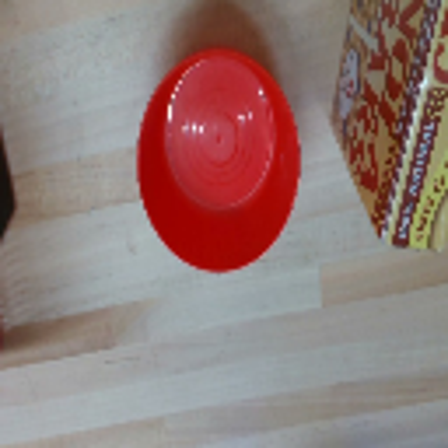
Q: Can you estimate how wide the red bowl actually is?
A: Approx. 10.5 centimetres
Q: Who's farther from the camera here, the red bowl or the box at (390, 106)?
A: The red bowl
